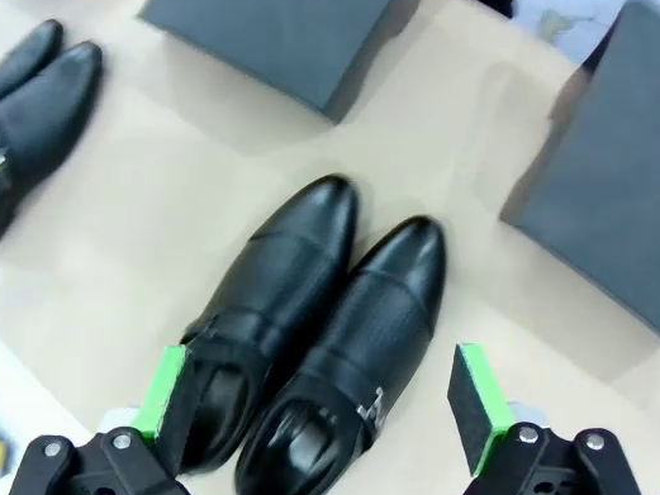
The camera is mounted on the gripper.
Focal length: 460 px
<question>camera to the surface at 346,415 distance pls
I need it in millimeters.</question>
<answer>Approx. 283 millimetres.</answer>
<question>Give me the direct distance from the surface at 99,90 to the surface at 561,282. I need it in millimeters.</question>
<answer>Approx. 499 millimetres.</answer>
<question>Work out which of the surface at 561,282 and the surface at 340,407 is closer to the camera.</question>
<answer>The surface at 340,407.</answer>
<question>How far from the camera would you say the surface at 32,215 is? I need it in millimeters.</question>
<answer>Approx. 415 millimetres.</answer>
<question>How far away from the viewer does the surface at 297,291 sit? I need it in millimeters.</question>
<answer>Approx. 322 millimetres.</answer>
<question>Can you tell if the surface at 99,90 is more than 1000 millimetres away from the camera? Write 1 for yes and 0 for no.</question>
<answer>0</answer>
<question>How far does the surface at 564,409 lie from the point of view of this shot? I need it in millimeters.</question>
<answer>Approx. 353 millimetres.</answer>
